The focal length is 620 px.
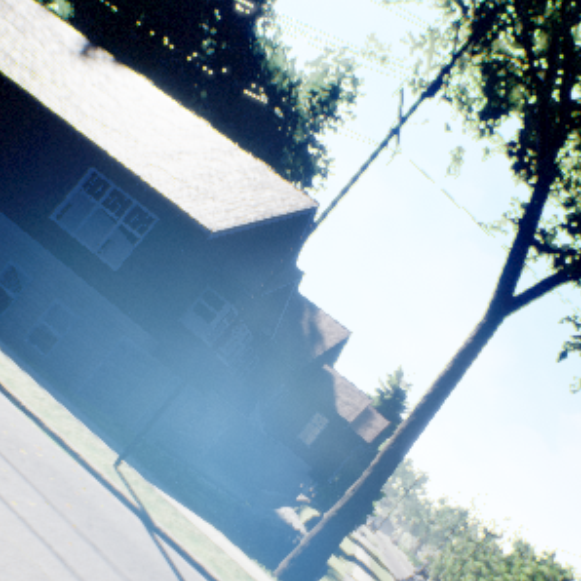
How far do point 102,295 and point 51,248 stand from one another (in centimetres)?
230

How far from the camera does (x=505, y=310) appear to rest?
15444 millimetres

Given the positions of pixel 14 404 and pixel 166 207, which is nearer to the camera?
pixel 14 404

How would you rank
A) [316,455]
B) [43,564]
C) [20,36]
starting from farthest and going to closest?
1. [316,455]
2. [20,36]
3. [43,564]

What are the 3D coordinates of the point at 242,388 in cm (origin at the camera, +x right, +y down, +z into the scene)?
(-254, 531, 3223)

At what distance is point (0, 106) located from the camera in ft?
70.2

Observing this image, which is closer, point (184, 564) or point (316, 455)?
point (184, 564)

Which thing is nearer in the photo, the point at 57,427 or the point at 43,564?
the point at 43,564

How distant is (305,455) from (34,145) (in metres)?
22.6

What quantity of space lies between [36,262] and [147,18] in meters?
32.4

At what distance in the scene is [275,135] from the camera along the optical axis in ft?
142

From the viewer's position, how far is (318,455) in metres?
35.8

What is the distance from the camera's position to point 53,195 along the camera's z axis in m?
20.1

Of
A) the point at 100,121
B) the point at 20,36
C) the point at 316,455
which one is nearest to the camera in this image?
the point at 100,121

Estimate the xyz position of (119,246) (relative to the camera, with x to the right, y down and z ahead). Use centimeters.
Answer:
(-931, -209, 3480)

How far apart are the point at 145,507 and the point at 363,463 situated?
45952 mm

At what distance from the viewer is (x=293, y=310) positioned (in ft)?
123

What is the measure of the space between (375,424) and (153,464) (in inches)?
969

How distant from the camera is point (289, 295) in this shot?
79.2 feet

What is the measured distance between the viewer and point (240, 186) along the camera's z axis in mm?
22626

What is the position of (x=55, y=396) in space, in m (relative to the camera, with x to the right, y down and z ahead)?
(-5.27, 2.43, 13.67)

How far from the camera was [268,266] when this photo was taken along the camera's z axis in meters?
23.0

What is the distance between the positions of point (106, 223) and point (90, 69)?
8.91 meters
